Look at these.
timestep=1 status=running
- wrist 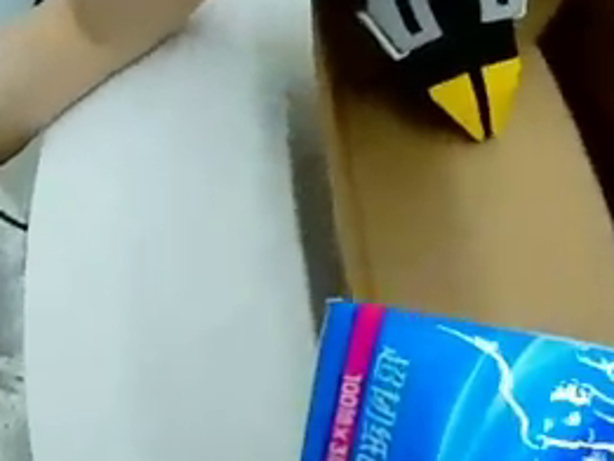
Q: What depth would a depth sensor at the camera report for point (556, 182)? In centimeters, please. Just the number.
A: 24
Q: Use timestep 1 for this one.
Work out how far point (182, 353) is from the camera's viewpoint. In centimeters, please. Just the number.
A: 25
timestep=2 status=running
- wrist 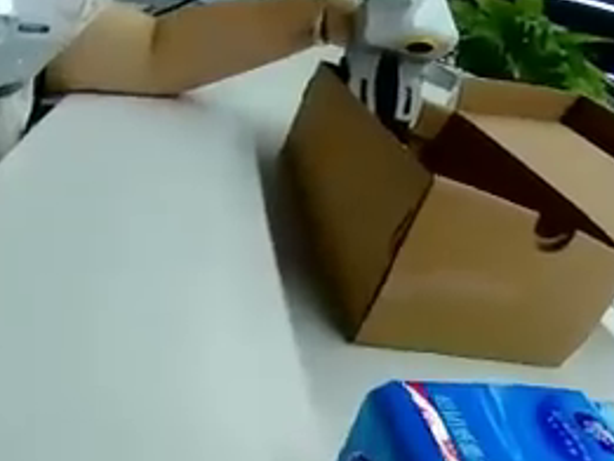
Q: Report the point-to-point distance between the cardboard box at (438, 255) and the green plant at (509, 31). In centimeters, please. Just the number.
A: 76
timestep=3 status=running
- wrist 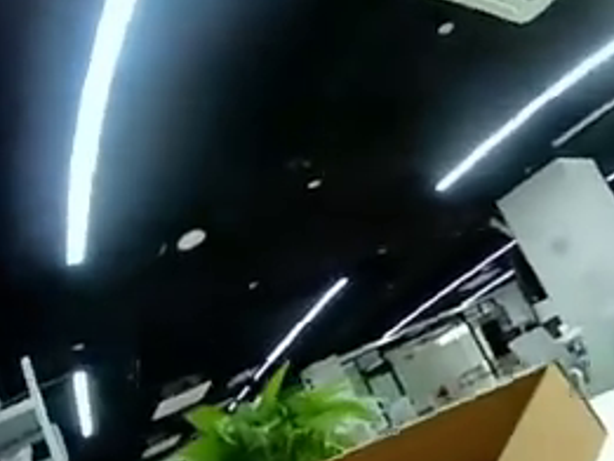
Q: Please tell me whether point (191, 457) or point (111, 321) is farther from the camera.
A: point (111, 321)
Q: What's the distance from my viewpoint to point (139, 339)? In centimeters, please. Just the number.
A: 435
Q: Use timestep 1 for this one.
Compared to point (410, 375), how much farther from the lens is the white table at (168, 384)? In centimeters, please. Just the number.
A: 17
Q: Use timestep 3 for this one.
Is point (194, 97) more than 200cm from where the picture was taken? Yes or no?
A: yes
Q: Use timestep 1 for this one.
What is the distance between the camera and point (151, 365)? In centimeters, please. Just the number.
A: 25
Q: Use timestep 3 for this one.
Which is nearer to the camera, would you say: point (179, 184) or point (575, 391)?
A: point (575, 391)
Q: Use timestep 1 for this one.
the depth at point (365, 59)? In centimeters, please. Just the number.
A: 27
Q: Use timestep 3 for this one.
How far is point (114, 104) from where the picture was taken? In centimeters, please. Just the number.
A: 227
